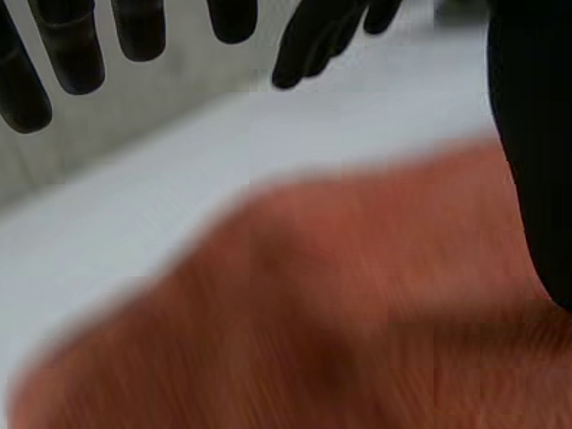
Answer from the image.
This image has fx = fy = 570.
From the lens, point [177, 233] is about 42 centimeters away.
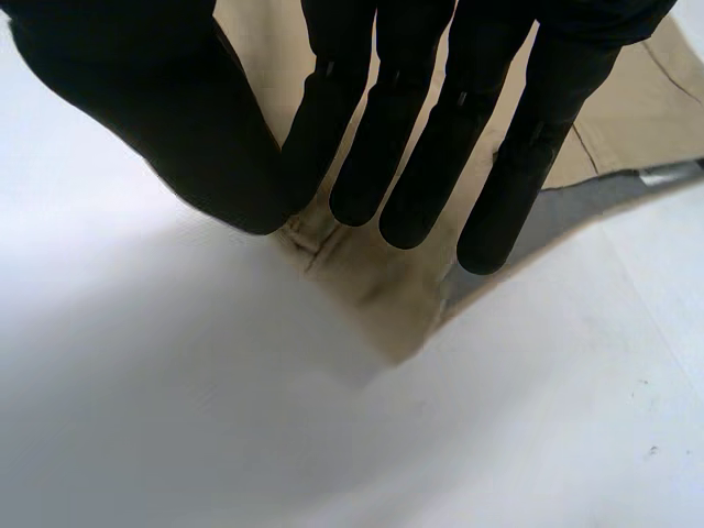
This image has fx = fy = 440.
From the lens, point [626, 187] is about 29 centimeters away.
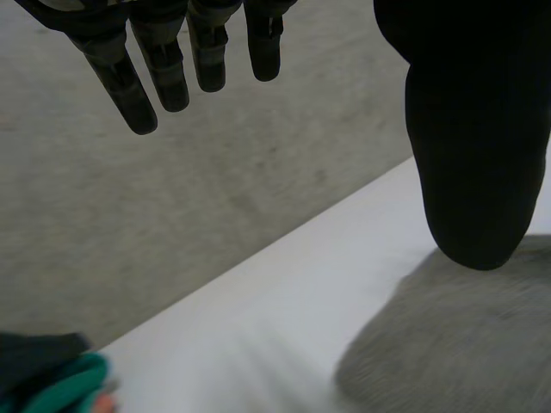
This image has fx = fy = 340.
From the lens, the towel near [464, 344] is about 25 centimeters away.
